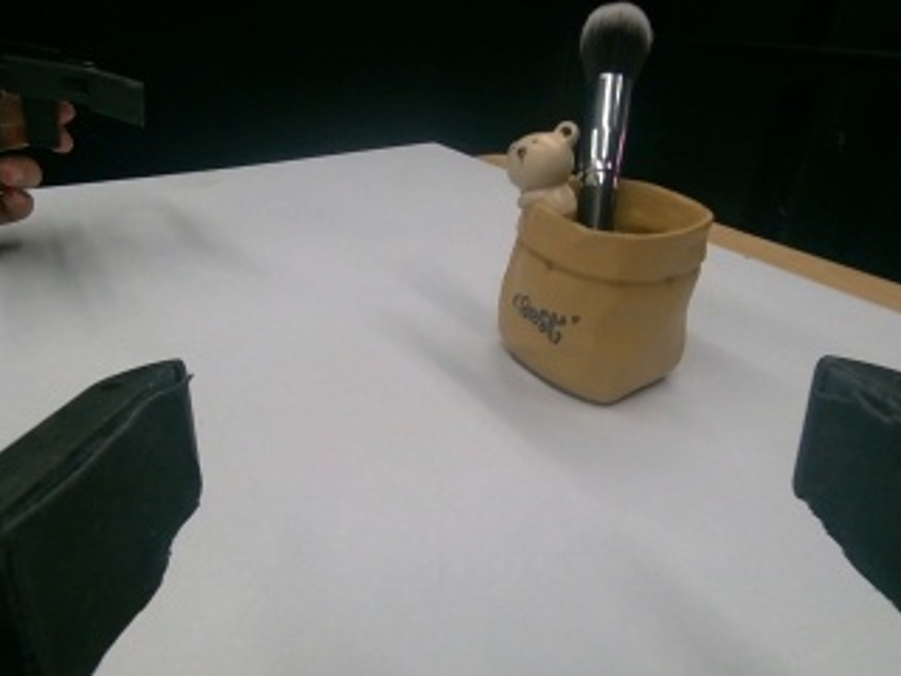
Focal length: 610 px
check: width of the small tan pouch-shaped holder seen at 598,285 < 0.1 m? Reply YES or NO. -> YES
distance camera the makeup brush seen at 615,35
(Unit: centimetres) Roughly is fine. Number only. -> 27
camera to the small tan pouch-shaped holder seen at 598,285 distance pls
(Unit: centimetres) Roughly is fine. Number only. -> 24
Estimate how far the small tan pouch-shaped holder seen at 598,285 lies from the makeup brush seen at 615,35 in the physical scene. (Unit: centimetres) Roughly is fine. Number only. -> 12
